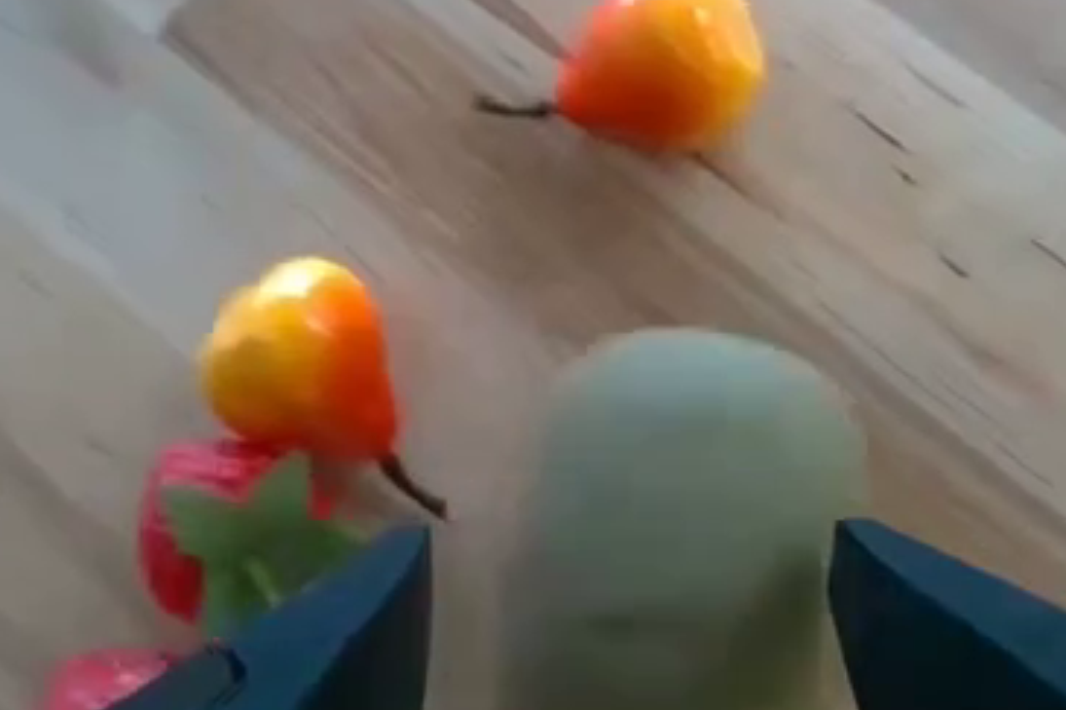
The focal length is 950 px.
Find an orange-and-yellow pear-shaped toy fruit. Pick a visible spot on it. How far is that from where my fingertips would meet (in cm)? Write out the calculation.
Where the fingertips would meet: at (650, 549), depth ≈ 10.9 cm
Orange-and-yellow pear-shaped toy fruit: at (667, 68), depth ≈ 15.2 cm
Ahead = object depth − fingertip depth = 15.2 − 10.9 = 4.3 cm
Right of the fingertips ≈ 0.7 cm
Down from the fingertips ≈ -7.0 cm
Straight-line distance = √(ahead² + right² + down²) = √(4.3² + 0.7² + (-7.0)²) = 8.2 cm
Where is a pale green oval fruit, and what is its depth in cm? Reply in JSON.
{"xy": [699, 477], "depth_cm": 11.4}
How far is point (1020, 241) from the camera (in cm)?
17.2
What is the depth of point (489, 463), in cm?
17.2
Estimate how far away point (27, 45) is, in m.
0.186
